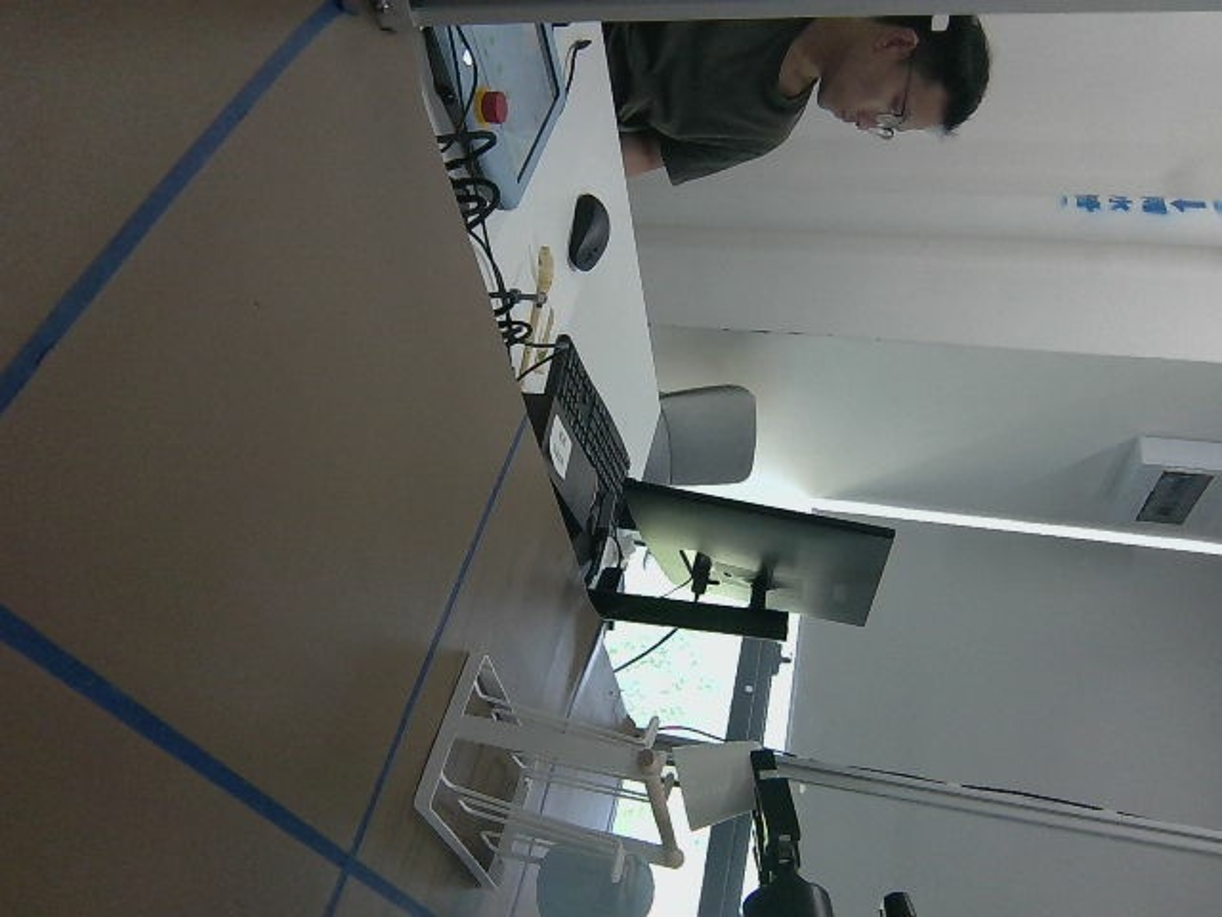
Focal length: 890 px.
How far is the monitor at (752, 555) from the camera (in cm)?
115.2
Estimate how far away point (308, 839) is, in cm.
53.2
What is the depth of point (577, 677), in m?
1.072
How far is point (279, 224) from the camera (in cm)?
44.9
